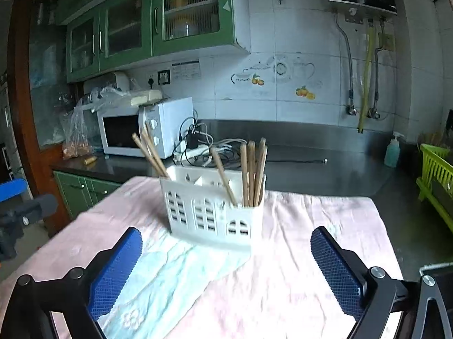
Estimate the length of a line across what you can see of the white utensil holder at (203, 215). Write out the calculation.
Real size ≈ 15.4 cm
Opposite edges: (206, 245), (214, 168)
Apparent size = sqrt((214 - 206)^2 + (245 - 168)^2) = 77 px
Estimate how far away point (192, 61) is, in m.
1.061
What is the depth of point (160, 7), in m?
0.687
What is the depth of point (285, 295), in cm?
28.9
